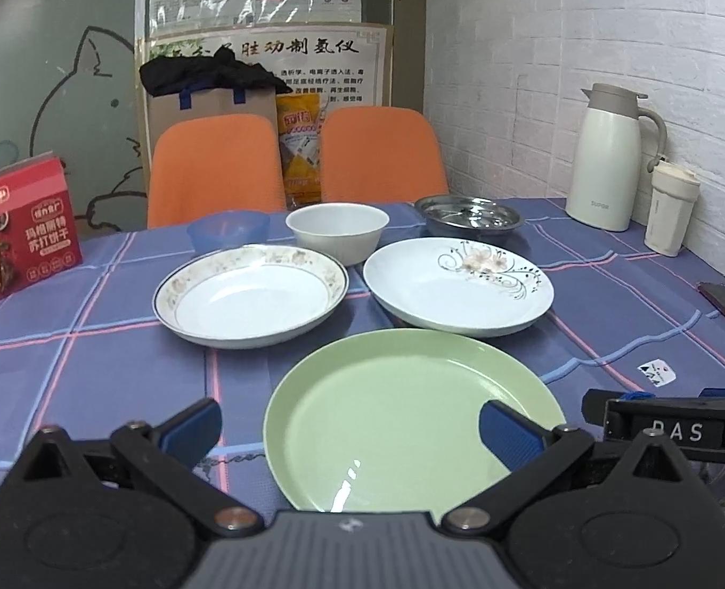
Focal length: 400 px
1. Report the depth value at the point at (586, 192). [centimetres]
59.3 cm
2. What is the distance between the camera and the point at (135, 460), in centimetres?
7.0 cm
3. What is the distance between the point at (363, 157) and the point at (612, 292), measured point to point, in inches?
31.2 in
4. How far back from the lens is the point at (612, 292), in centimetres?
39.7 cm
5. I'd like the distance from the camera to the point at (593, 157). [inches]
22.3 in
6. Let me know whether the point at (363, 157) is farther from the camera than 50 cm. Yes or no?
Yes
